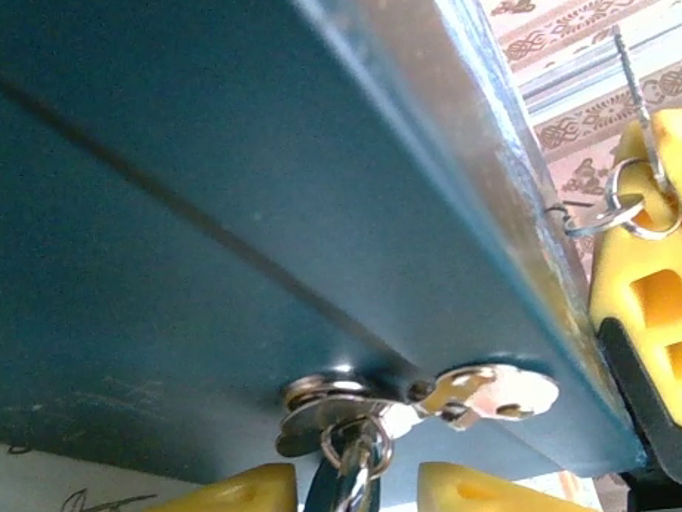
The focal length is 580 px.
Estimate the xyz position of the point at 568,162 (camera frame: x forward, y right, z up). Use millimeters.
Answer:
(662, 262, 108)

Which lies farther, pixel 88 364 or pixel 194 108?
pixel 88 364

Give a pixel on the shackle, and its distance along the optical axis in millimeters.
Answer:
(346, 457), 75 millimeters

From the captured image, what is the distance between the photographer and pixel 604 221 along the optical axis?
4.22 inches

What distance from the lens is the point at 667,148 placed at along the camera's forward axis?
0.098 meters

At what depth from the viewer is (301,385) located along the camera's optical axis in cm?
7.3

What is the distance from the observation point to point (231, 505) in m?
0.075

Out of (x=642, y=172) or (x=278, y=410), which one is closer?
(x=278, y=410)

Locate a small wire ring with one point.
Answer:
[623, 210]

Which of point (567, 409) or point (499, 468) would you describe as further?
point (499, 468)

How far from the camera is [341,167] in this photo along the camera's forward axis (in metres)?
0.044

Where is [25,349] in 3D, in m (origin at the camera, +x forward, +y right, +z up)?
(0.060, -0.033, -0.010)

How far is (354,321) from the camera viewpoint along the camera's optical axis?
2.43 inches

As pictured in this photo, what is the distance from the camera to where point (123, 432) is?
81 mm

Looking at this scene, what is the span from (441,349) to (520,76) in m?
0.674

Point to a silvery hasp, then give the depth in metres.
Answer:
[469,397], 0.073 metres

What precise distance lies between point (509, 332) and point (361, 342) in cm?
1.7

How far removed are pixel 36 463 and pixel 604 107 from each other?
70.2cm

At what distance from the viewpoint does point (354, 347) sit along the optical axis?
6.6cm

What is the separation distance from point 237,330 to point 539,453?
7.4cm

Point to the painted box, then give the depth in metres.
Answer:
(167, 216), 0.046 metres
